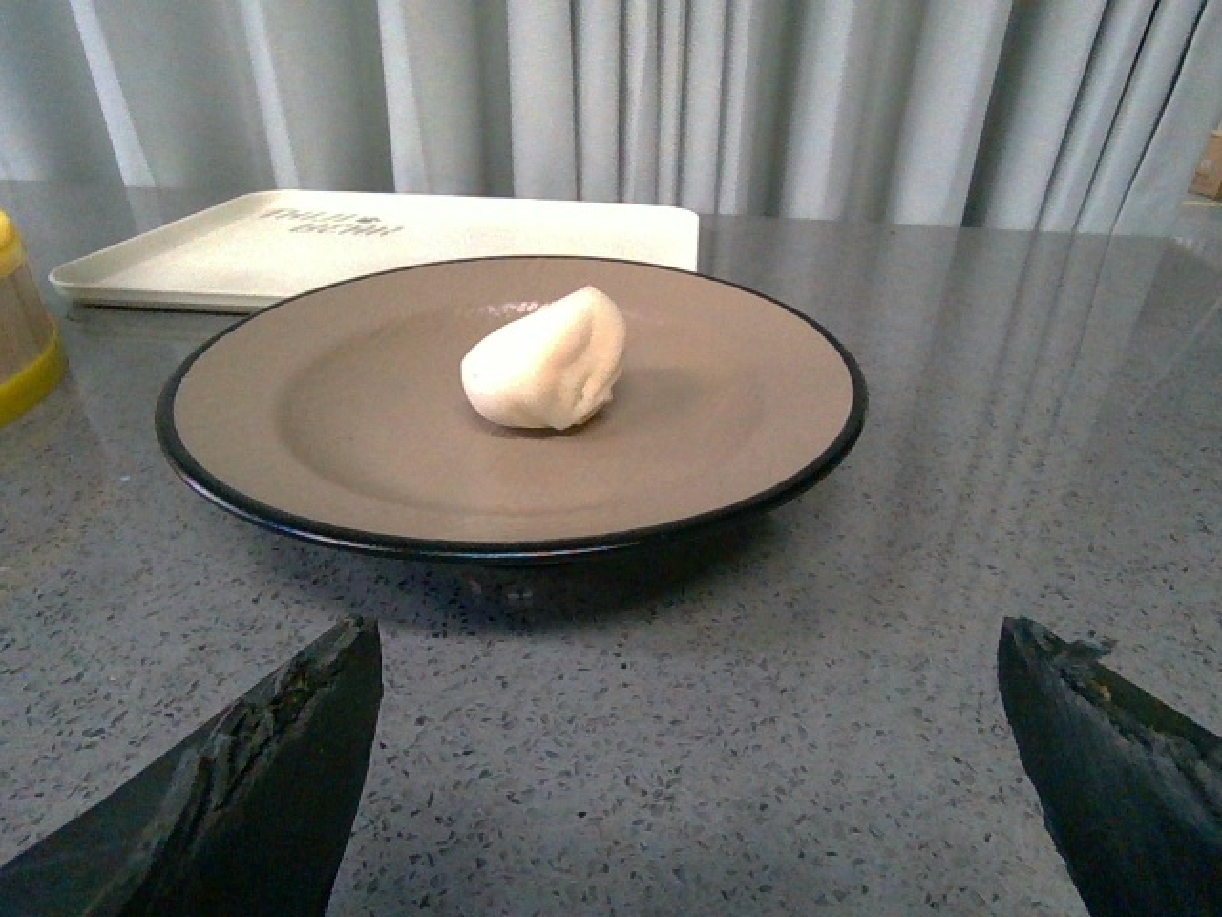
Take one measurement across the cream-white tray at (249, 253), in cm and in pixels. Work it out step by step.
Actual span ≈ 44.2 cm
Edge pixels: (53, 270), (686, 210)
Span in the image = √((686 - 53)² + (270 - 210)²) = 636 px
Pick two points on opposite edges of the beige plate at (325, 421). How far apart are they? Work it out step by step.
Actual span ≈ 20.5 cm
Edge pixels: (159, 408), (863, 408)
Span in the image = 863 - 159 = 704 px
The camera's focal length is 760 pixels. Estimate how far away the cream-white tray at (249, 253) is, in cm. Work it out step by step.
Distance from the camera = focal length × actual span / span in the image = 760 × 44.2 / 636 = 52.8 cm
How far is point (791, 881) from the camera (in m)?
0.150
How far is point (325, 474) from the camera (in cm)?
22.2
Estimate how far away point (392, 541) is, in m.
0.165
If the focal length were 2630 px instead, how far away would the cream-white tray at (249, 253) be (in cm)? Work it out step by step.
Distance from the camera = focal length × actual span / span in the image = 2630 × 44.2 / 636 = 182.8 cm
